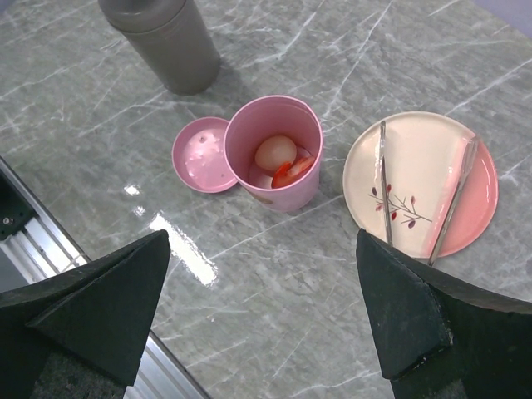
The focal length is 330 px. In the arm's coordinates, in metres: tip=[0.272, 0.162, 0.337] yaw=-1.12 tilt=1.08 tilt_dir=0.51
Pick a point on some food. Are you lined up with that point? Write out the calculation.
Food: at (278, 150)
Going straight down, the gripper lands at: (297, 256)
Offset right in the image ≈ -0.022 m
Offset up in the image ≈ 0.142 m
Image right, in the arm's axes = (cos(yaw), sin(yaw)) = (cos(-1.12), sin(-1.12)) = (0.436, -0.900)
Image up, in the arm's axes = (-sin(yaw), cos(yaw)) = (0.900, 0.436)
Move = offset right × image right + offset up × image up = -0.022 × (0.436, -0.900) + 0.142 × (0.900, 0.436) = (0.118, 0.082) m
New position = tip + move = (0.272, 0.162) + (0.118, 0.082) = (0.390, 0.244) m
Distance to move = √(0.118² + 0.082²) = 0.144 m
Lined up (within 0.02 m)? 0.144 ≥ 0.02, so no
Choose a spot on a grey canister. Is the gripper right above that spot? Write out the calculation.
Grey canister: at (167, 32)
Going straight down, the gripper lands at: (297, 256)
Offset right in the image ≈ -0.144 m
Offset up in the image ≈ 0.260 m
Image right, in the arm's axes = (cos(yaw), sin(yaw)) = (cos(-1.12), sin(-1.12)) = (0.436, -0.900)
Image up, in the arm's axes = (-sin(yaw), cos(yaw)) = (0.900, 0.436)
Move = offset right × image right + offset up × image up = -0.144 × (0.436, -0.900) + 0.260 × (0.900, 0.436) = (0.171, 0.243) m
New position = tip + move = (0.272, 0.162) + (0.171, 0.243) = (0.443, 0.405) m
Distance to move = √(0.171² + 0.243²) = 0.297 m
Lined up (within 0.02 m)? 0.297 ≥ 0.02, so no
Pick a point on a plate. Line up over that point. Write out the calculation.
Plate: at (426, 141)
Going straight down, the gripper lands at: (297, 256)
Offset right in the image ≈ 0.188 m
Offset up in the image ≈ 0.162 m
Image right, in the arm's axes = (cos(yaw), sin(yaw)) = (cos(-1.12), sin(-1.12)) = (0.436, -0.900)
Image up, in the arm's axes = (-sin(yaw), cos(yaw)) = (0.900, 0.436)
Move = offset right × image right + offset up × image up = 0.188 × (0.436, -0.900) + 0.162 × (0.900, 0.436) = (0.228, -0.099) m
New position = tip + move = (0.272, 0.162) + (0.228, -0.099) = (0.500, 0.063) m
Distance to move = √(0.228² + (-0.099)²) = 0.249 m
Lined up before the move (within 0.02 m)? 0.249 ≥ 0.02, so no
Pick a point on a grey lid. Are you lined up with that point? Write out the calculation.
Grey lid: at (130, 16)
Going straight down, the gripper lands at: (297, 256)
Offset right in the image ≈ -0.181 m
Offset up in the image ≈ 0.270 m
Image right, in the arm's axes = (cos(yaw), sin(yaw)) = (cos(-1.12), sin(-1.12)) = (0.436, -0.900)
Image up, in the arm's axes = (-sin(yaw), cos(yaw)) = (0.900, 0.436)
Move = offset right × image right + offset up × image up = -0.181 × (0.436, -0.900) + 0.270 × (0.900, 0.436) = (0.164, 0.281) m
New position = tip + move = (0.272, 0.162) + (0.164, 0.281) = (0.436, 0.443) m
Distance to move = √(0.164² + 0.281²) = 0.325 m
Lined up (within 0.02 m)? 0.325 ≥ 0.02, so no
